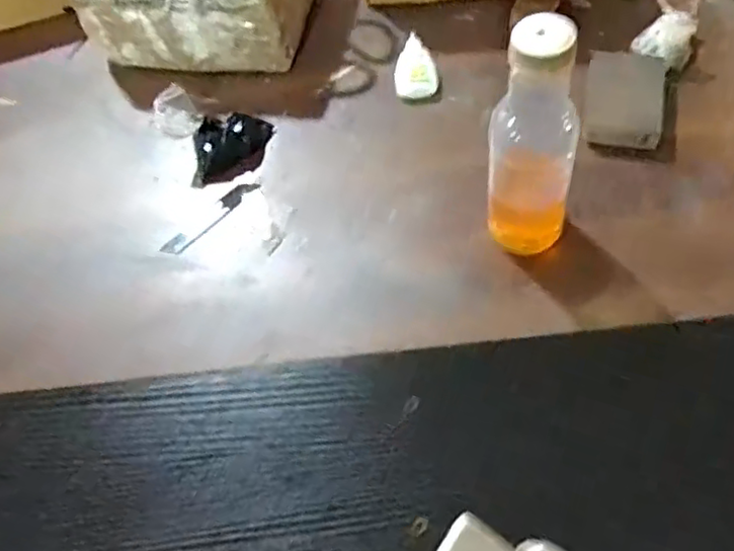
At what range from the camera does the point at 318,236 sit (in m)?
0.60

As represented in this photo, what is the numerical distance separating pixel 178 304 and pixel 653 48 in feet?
1.62

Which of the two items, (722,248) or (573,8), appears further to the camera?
(573,8)

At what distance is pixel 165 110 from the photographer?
0.61 metres

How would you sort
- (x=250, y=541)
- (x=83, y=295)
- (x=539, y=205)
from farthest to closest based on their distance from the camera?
(x=83, y=295), (x=539, y=205), (x=250, y=541)

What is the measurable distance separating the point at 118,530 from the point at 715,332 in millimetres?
376

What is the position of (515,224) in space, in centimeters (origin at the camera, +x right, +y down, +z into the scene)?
(12.2, -4.2, 53.7)

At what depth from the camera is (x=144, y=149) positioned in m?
0.68

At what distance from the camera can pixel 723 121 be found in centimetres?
59.2

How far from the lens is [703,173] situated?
0.57 m

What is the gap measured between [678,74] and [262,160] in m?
0.41

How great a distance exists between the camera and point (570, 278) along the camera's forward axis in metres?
0.53

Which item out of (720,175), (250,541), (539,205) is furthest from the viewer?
(720,175)

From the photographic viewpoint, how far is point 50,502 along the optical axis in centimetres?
42.4

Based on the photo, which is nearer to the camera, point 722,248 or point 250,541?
point 250,541

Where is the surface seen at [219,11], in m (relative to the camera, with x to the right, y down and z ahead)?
(-0.136, -0.245, 0.617)

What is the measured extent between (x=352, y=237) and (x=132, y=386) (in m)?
0.23

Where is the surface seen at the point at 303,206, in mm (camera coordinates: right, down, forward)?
(-58, -64, 612)

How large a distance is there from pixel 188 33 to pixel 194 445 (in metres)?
0.42

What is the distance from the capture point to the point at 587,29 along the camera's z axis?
69.2 centimetres

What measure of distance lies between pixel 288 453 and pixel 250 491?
0.03 m

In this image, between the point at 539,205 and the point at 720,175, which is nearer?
the point at 539,205

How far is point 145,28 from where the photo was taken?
0.65 m
